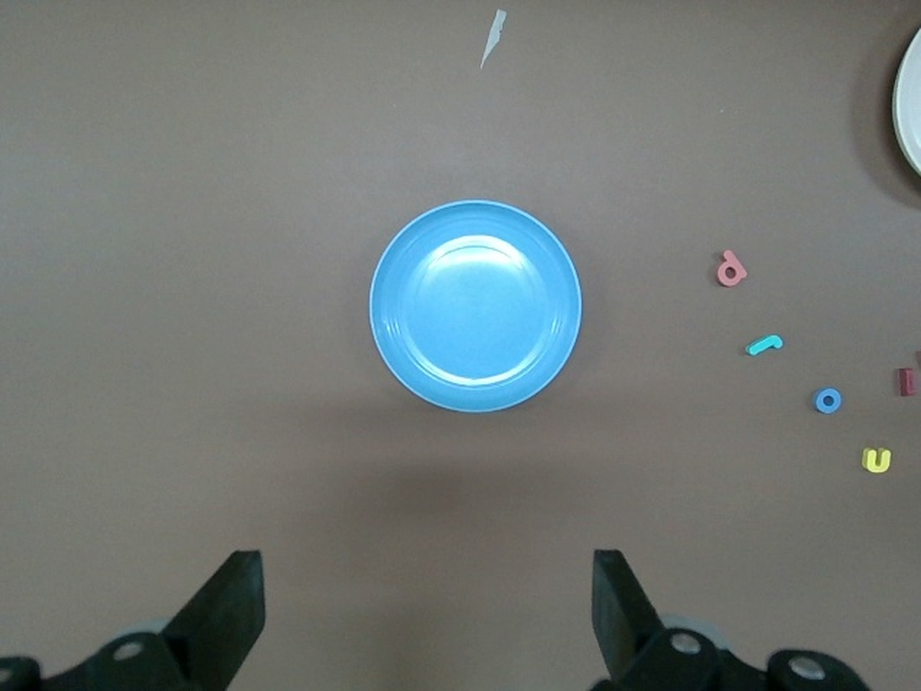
i wonder if the blue plate is wider than 20 in
Write 1 for yes and 0 for no. 0
